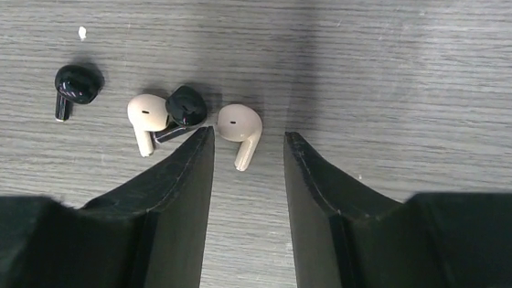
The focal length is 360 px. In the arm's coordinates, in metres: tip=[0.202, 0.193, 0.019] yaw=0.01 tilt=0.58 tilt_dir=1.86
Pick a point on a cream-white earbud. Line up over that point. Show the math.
Cream-white earbud: at (239, 122)
Where the gripper would land: (247, 141)
Offset right in the image: about -0.003 m
Offset up in the image: about 0.010 m
Image right, in the arm's axes = (cos(yaw), sin(yaw)) = (cos(0.01), sin(0.01)) = (1.000, 0.010)
Image up, in the arm's axes = (-sin(yaw), cos(yaw)) = (-0.010, 1.000)
Move = offset right * image right + offset up * image up = -0.003 * (1.000, 0.010) + 0.010 * (-0.010, 1.000) = (-0.003, 0.010) m
Target = tip + move = (0.202, 0.193) + (-0.003, 0.010) = (0.199, 0.203) m
Distance to move = sqrt((-0.003)^2 + 0.010^2) = 0.010 m
Lined up before the move (within 0.02 m)? 0.010 < 0.02, so yes
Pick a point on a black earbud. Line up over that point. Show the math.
Black earbud: at (79, 85)
Where the gripper would land: (247, 141)
Offset right in the image: about -0.070 m
Offset up in the image: about 0.023 m
Image right, in the arm's axes = (cos(yaw), sin(yaw)) = (cos(0.01), sin(0.01)) = (1.000, 0.010)
Image up, in the arm's axes = (-sin(yaw), cos(yaw)) = (-0.010, 1.000)
Move = offset right * image right + offset up * image up = -0.070 * (1.000, 0.010) + 0.023 * (-0.010, 1.000) = (-0.070, 0.022) m
Target = tip + move = (0.202, 0.193) + (-0.070, 0.022) = (0.132, 0.215) m
Distance to move = sqrt((-0.070)^2 + 0.022^2) = 0.073 m
Lined up before the move (within 0.02 m)? 0.073 >= 0.02, so no
